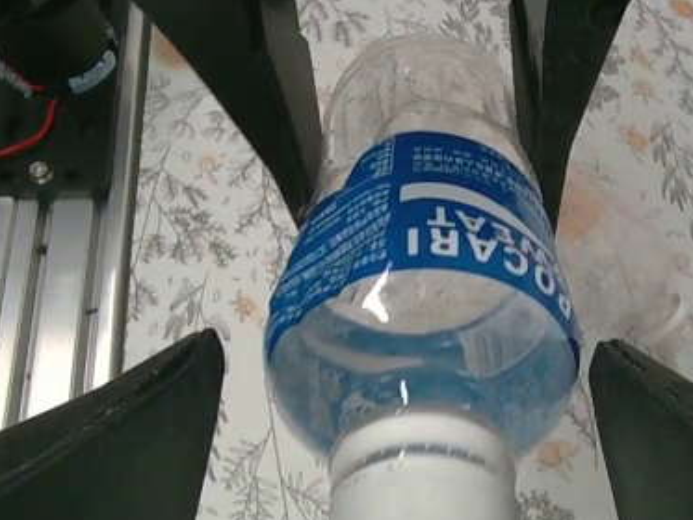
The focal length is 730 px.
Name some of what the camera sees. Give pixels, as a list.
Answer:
- plain clear bottle [625, 273]

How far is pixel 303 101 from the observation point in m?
0.187

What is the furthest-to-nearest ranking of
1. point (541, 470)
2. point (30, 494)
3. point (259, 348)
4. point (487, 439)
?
1. point (259, 348)
2. point (541, 470)
3. point (487, 439)
4. point (30, 494)

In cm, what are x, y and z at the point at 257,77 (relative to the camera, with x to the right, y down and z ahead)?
(-1.9, -4.0, 16.2)

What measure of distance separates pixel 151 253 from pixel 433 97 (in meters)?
0.279

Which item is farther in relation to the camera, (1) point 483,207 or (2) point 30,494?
(1) point 483,207

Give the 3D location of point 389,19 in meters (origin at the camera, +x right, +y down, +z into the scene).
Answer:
(0.030, -0.168, 0.509)

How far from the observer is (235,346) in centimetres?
39.4

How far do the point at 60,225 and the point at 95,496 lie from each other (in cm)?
36.0

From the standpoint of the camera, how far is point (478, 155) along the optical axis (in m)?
0.148

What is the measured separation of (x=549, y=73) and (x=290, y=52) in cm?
6.3

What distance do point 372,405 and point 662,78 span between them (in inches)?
18.00

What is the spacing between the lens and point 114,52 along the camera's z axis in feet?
1.538

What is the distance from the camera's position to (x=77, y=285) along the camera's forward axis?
409 mm

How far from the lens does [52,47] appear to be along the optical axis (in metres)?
0.424

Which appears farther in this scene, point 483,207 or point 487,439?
point 483,207

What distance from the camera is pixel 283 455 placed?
0.367 meters

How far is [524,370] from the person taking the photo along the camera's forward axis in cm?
12.6
